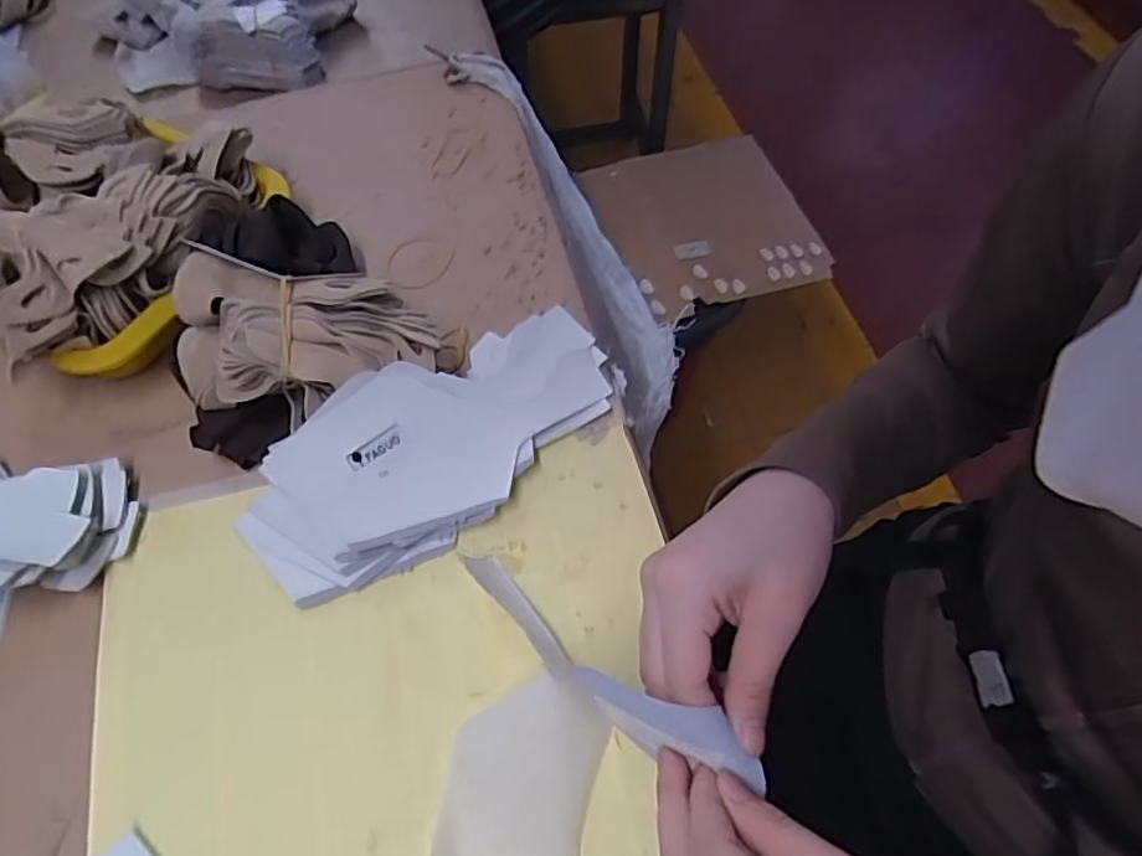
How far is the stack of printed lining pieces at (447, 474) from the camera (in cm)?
41.4
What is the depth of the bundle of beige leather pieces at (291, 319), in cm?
41.3
